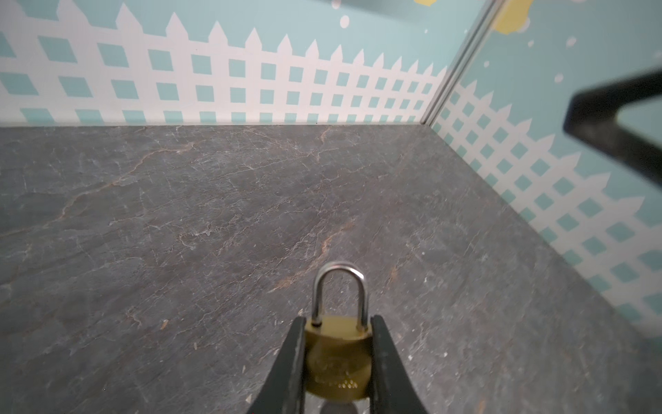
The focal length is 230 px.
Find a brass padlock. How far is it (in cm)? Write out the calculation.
Pixel: (339, 337)
Opposite edges: (305, 332), (371, 332)
Apparent size = 371 - 305 = 66 px
Real size ≈ 2.4 cm
Depth = focal length · real size / apparent size = 230 · 2.4 / 66 = 8.4 cm
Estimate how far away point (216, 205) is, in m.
0.34
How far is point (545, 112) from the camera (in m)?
0.53
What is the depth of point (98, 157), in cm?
34.0
